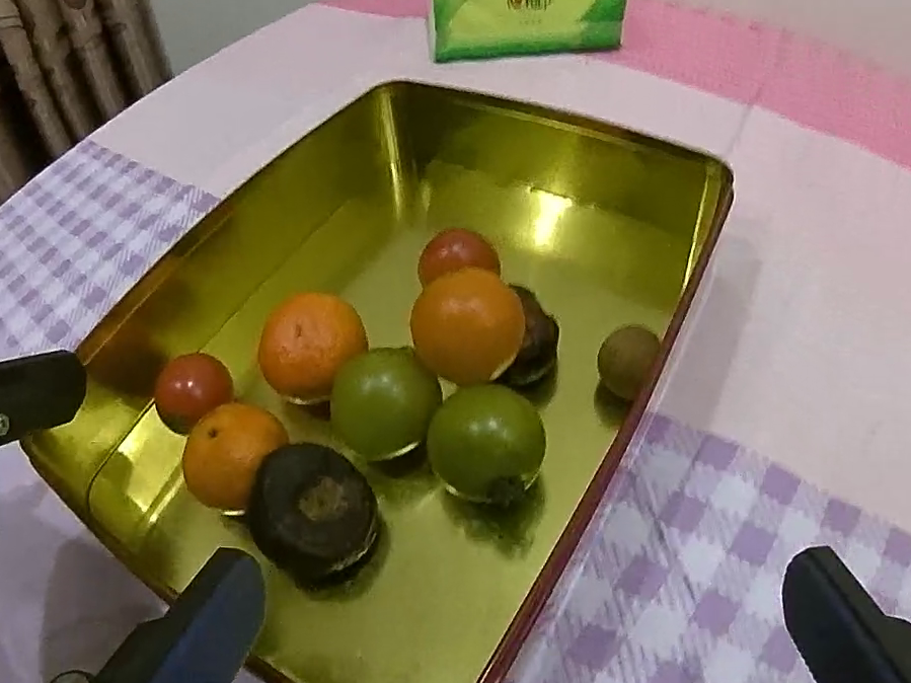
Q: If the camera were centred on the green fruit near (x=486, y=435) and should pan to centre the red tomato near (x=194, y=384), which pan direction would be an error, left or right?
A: right
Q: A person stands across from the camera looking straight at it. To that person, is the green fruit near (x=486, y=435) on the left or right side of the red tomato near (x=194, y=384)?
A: left
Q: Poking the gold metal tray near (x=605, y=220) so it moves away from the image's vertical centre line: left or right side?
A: left
